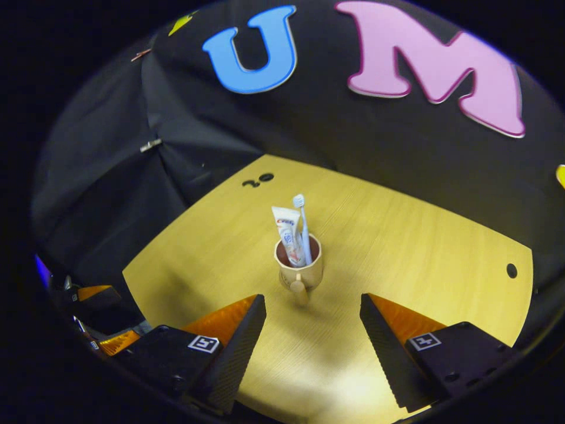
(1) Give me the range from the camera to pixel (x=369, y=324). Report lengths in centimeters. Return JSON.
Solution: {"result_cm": 9.9}
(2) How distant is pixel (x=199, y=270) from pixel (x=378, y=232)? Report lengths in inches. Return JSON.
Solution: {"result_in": 17.8}
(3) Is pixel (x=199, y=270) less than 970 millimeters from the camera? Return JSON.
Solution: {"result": true}
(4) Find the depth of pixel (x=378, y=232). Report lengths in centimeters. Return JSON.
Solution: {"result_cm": 39.3}
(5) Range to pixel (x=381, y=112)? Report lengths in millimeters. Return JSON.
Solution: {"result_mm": 298}
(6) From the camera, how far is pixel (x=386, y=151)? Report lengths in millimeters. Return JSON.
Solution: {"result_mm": 373}
